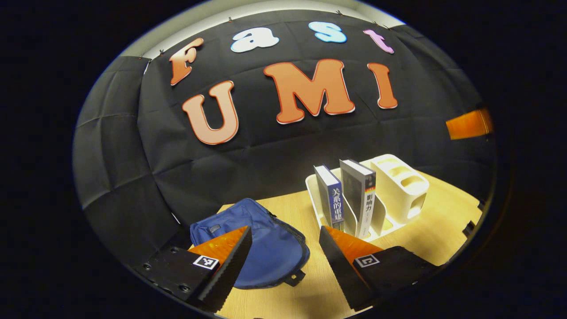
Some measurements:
Operator: Does the gap between the lens and the white bookshelf at [398, 186] exceed 65 cm?
Robot: Nope
Operator: Find the distance between the blue schoolbag at [261, 248] and the camera. (Unit: cm)
Robot: Roughly 36.0 cm
Operator: Is point [255, 170] more in the foreground than point [245, 89]?
Robot: Nope
Operator: In three-dimensional space, how far apart are the blue schoolbag at [261, 248] and point [177, 138] (cm)?
Robot: Roughly 71.3 cm
Operator: How much distance separates the camera from point [177, 138] (cm)?
Robot: Roughly 60.1 cm
Operator: In this picture, how far from the camera is point [333, 141] (cm)?
Robot: Roughly 63.6 cm
Operator: I want to know how far point [367, 154] is from the camera. (Unit: cm)
Robot: Roughly 67.2 cm
Operator: Please compute the straight-line distance between point [367, 154] and the white bookshelf at [398, 186]. (Unit: cm)
Robot: Roughly 38.9 cm
